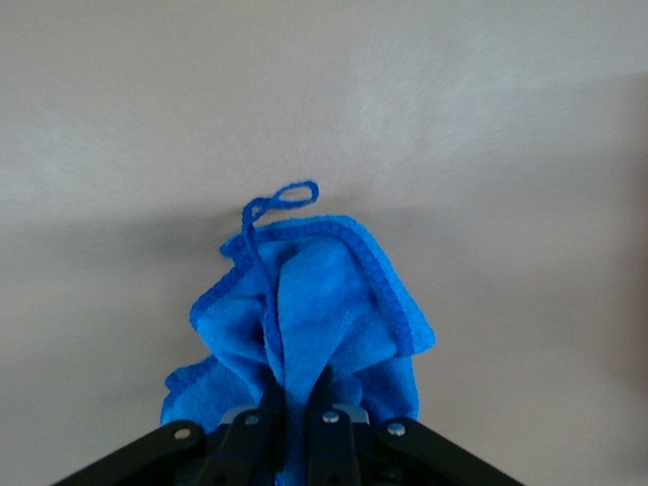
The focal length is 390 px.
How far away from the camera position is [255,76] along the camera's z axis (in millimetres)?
196

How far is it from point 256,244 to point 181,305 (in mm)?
68

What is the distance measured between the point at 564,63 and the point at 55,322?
30.6 cm

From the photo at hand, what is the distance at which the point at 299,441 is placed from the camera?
0.407 feet

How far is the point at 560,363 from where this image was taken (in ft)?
0.75

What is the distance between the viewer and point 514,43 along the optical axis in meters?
0.20

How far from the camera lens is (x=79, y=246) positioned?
0.688 ft

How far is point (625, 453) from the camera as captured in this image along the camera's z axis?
239mm

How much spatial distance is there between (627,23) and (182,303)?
272 millimetres

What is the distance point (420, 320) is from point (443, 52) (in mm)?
134

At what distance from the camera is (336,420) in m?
0.11

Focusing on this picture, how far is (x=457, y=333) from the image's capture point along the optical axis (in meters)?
0.22

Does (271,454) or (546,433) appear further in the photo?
(546,433)

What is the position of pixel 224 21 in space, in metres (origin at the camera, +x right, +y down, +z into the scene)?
(-0.050, -0.110, 0.191)

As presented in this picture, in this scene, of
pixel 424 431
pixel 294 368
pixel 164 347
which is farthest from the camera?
pixel 164 347

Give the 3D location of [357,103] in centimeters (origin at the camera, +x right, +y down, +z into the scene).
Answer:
(1.6, -7.2, 19.9)

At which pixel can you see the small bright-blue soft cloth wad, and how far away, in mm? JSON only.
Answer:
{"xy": [304, 314], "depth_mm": 149}
